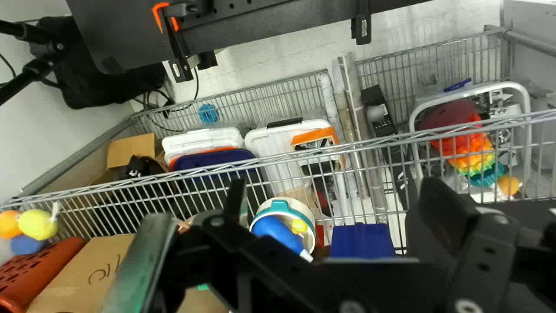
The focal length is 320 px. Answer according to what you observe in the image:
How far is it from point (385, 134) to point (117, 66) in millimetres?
790

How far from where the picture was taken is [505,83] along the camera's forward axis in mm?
885

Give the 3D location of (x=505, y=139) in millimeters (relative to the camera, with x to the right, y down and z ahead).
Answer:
(701, -52, 981)

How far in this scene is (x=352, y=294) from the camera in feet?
0.255

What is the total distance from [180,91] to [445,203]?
132.8 cm

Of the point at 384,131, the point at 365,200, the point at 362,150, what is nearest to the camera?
the point at 362,150

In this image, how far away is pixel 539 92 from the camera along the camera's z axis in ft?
2.831

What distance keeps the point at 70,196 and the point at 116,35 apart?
1.403ft

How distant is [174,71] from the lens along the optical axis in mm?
455

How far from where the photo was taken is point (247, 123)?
1.303m

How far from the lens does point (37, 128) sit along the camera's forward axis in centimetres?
92.1

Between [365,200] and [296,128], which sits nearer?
[296,128]

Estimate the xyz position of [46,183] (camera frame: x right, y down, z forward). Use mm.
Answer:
(-650, 76, 897)

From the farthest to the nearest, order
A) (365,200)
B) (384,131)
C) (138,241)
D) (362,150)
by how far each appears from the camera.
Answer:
(365,200)
(384,131)
(362,150)
(138,241)

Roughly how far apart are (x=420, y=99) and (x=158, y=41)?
801mm

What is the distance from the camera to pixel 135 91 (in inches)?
45.24

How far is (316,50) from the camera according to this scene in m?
1.172

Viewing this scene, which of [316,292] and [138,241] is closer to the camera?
[316,292]

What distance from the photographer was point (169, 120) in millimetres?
1378

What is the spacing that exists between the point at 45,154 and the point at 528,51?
1404 mm

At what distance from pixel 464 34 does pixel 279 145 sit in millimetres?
731

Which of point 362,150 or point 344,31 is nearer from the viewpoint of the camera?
point 362,150

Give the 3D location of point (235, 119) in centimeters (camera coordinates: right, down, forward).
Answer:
(-17.4, -15.1, 131.1)
